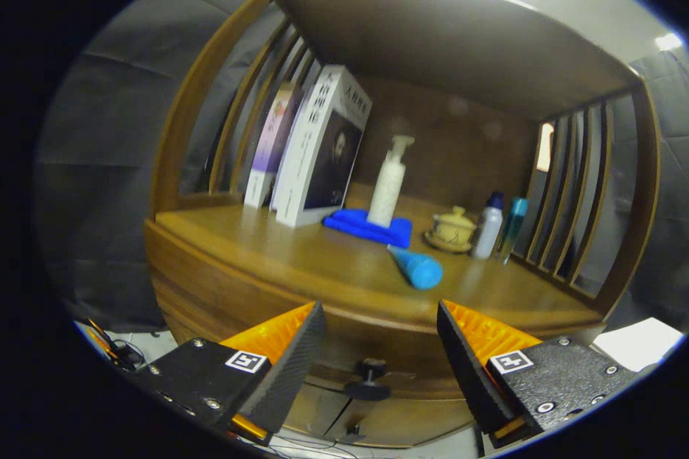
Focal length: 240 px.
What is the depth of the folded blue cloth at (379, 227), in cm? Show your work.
Physical size ≈ 13.1 cm
Edge pixels: (329, 215), (409, 235)
Size in pixels = √((409 - 329)² + (235 - 215)²) = 82 px
Distance = focal length · physical size / size in pixels = 240 · 13.1 / 82 = 38.3 cm
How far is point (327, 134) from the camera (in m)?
0.316
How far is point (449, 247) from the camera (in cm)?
38.6
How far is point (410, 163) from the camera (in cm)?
50.8
